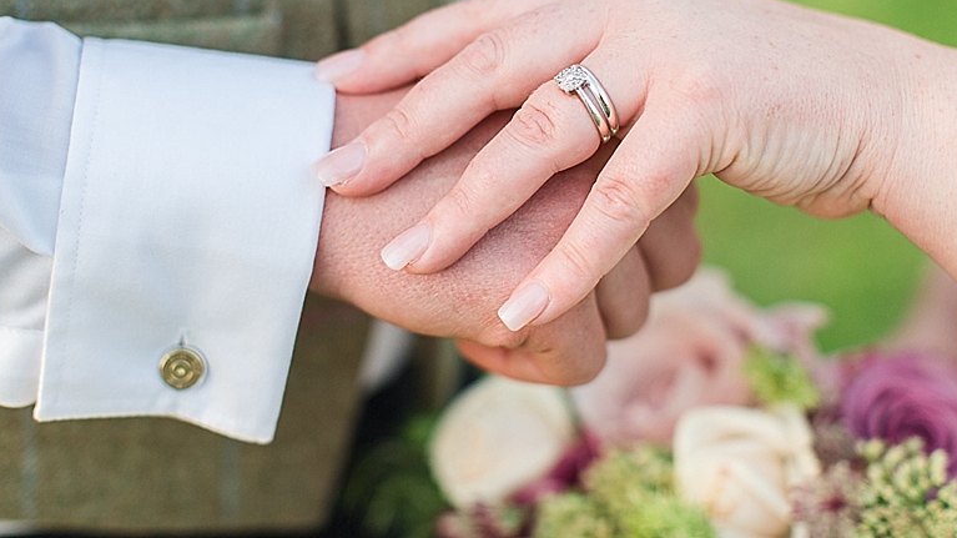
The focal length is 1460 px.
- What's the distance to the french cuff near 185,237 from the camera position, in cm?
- around 37.7 centimeters
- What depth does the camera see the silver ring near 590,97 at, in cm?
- around 37.2 centimeters
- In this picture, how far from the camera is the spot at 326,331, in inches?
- around 18.9 inches
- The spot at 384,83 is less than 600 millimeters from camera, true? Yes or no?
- yes
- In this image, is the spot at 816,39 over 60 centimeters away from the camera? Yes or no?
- no
